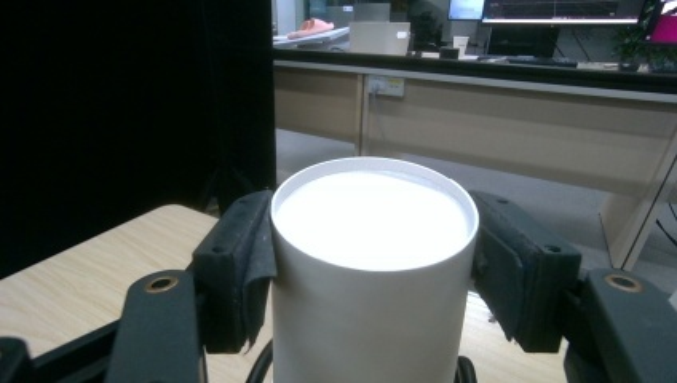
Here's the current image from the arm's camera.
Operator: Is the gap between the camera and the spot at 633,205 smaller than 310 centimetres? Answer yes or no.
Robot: yes
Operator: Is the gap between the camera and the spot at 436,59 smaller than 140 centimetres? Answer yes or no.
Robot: yes
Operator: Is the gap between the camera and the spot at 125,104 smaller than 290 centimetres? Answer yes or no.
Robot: yes
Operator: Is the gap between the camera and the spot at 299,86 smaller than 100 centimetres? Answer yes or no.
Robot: no
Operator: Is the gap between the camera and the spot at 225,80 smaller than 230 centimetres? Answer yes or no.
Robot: yes
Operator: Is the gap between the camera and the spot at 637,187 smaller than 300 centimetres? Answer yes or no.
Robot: yes
